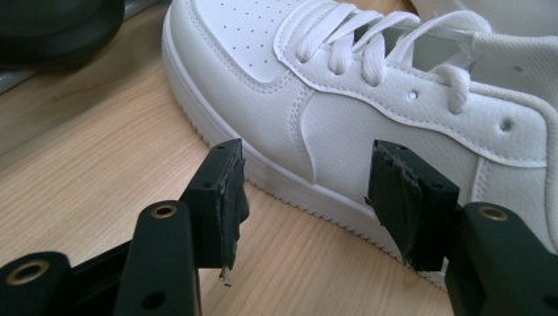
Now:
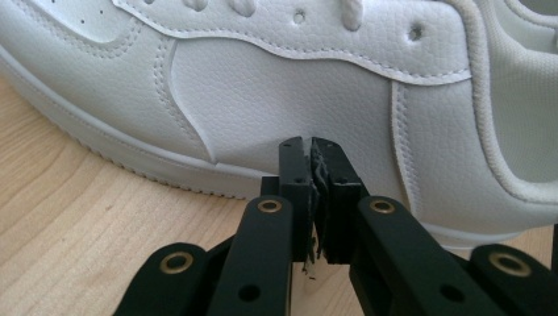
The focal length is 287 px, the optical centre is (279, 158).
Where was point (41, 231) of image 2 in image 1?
hidden
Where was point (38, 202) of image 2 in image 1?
hidden
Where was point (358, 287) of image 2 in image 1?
on the gripper
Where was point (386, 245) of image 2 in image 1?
on the gripper
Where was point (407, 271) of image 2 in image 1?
on the gripper
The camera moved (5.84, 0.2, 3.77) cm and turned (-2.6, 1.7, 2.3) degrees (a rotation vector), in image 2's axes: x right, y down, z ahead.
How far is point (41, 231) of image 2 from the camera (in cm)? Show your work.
In image 1: hidden, so can't triangulate
Depth ≈ 11.5 cm
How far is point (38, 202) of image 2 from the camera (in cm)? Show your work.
In image 1: hidden, so can't triangulate
Depth ≈ 11.9 cm
